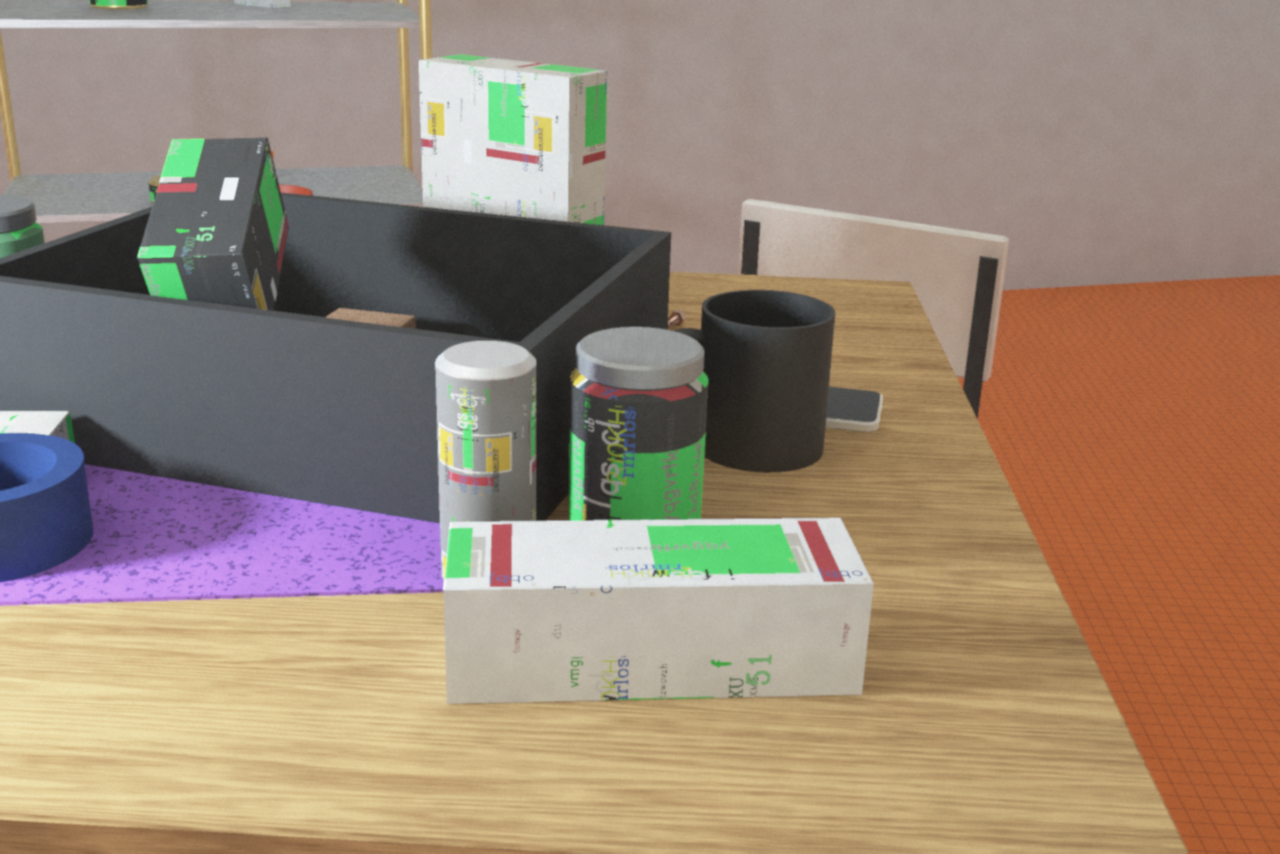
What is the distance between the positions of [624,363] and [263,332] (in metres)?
0.23

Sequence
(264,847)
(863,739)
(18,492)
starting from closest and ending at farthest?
(264,847) → (863,739) → (18,492)

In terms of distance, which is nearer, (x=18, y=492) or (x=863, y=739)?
(x=863, y=739)

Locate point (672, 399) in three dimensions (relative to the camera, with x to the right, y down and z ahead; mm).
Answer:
(18, -16, 767)

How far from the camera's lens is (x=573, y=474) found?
0.81m

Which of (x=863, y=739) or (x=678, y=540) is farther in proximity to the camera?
(x=678, y=540)

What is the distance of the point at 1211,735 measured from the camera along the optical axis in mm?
2297

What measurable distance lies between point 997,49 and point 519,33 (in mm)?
1597

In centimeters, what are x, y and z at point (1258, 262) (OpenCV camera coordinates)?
(231.3, -61.5, 506.8)

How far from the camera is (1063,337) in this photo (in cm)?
431.9

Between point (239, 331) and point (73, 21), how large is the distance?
1304 mm

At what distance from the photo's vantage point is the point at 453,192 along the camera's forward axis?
50.73 inches

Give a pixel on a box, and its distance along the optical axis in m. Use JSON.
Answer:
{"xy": [513, 138], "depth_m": 1.233}

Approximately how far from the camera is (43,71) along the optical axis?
3710 mm

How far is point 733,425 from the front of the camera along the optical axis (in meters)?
0.92

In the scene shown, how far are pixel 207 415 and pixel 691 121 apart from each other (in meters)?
3.57

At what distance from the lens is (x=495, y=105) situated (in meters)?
1.23

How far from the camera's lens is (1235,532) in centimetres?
303.3
